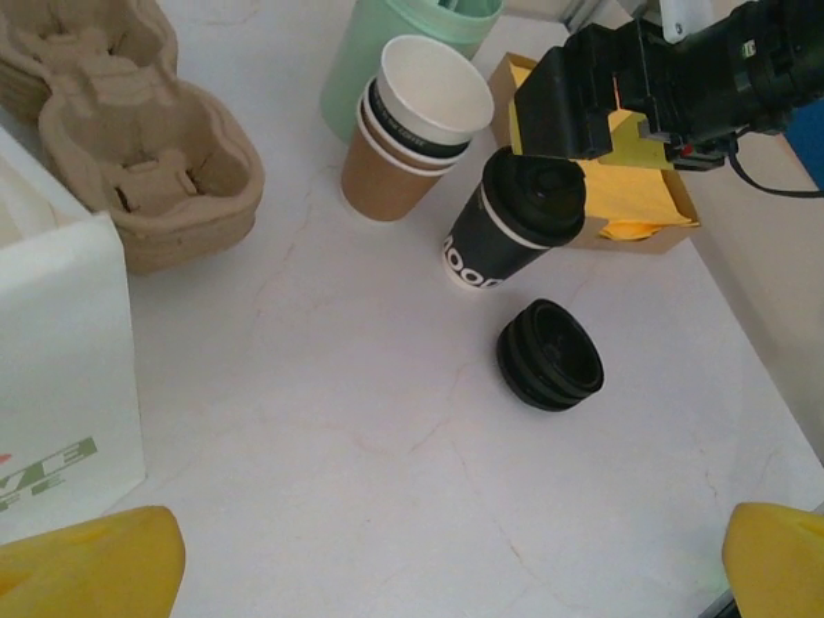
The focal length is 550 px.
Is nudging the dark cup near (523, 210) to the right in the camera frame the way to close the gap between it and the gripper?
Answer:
no
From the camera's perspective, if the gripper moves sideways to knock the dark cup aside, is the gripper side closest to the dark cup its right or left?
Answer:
right
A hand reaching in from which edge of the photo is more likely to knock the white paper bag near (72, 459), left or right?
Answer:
left
